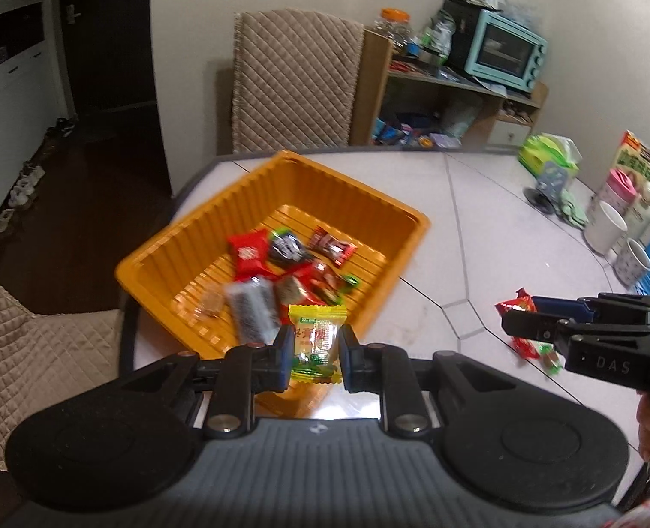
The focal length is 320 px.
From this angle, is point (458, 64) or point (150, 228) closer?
point (458, 64)

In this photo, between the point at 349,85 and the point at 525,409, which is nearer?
the point at 525,409

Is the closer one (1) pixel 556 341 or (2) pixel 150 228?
(1) pixel 556 341

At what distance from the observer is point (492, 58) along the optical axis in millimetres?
983

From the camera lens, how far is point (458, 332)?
34.2 centimetres

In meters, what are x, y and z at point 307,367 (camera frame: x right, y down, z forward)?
(-0.008, 0.047, 0.141)

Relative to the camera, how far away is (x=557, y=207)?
55.2 cm

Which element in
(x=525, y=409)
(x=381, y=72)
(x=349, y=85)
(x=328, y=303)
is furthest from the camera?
(x=349, y=85)

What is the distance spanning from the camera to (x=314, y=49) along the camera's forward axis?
2.919ft

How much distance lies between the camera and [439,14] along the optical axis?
0.968 meters

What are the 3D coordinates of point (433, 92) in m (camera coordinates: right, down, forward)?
(0.538, -0.838, 1.342)

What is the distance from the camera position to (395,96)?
1.316 metres

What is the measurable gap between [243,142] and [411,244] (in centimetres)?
91.7

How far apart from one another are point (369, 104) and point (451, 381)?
3.536ft

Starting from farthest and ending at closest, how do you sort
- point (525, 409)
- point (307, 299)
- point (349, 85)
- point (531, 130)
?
1. point (531, 130)
2. point (349, 85)
3. point (307, 299)
4. point (525, 409)

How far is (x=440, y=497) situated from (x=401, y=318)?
1.030 feet

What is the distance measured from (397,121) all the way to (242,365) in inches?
53.00

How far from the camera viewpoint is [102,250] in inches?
48.30

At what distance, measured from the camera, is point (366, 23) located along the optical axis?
3.314 feet

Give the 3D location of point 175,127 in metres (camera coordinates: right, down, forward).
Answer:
(-0.644, -0.584, 1.176)

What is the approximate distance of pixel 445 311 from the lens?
1.176 feet

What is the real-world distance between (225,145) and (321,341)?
137.6cm

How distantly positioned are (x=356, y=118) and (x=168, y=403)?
3.907 feet
